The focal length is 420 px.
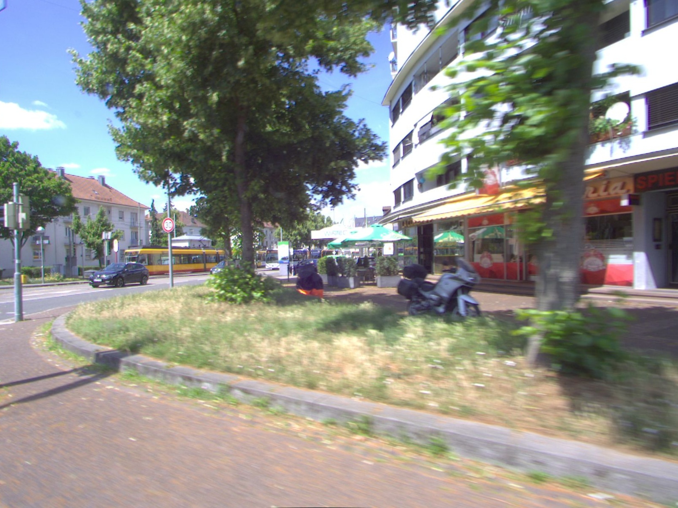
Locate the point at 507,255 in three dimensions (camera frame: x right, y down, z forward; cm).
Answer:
(649, 7, 1645)

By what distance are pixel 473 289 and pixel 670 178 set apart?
7.59m

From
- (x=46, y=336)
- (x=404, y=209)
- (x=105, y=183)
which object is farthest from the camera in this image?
(x=105, y=183)

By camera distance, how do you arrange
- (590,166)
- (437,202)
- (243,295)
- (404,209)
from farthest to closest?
(404,209) > (437,202) > (243,295) > (590,166)

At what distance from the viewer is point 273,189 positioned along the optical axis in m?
11.5

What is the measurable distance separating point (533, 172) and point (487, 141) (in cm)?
46

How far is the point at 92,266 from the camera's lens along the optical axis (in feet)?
173

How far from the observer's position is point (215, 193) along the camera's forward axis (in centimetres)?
1203

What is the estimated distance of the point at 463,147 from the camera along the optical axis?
3737mm

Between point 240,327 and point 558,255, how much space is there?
4468 millimetres

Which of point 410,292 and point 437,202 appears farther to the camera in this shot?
point 437,202

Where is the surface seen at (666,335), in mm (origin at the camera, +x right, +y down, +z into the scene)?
(5591, 1344, 7406)

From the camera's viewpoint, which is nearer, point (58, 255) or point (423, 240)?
point (423, 240)

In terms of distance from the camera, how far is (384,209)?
73231 mm

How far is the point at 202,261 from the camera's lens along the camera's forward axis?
2176 inches

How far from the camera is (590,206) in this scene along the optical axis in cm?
358

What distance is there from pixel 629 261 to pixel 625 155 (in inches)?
115

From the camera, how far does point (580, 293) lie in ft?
12.5

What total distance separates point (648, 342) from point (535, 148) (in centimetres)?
506

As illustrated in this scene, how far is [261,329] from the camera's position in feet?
20.9

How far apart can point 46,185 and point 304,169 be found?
35.7 metres

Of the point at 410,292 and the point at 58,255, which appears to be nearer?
the point at 410,292

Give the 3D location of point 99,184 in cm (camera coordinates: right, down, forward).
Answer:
(-3771, -1049, 6374)
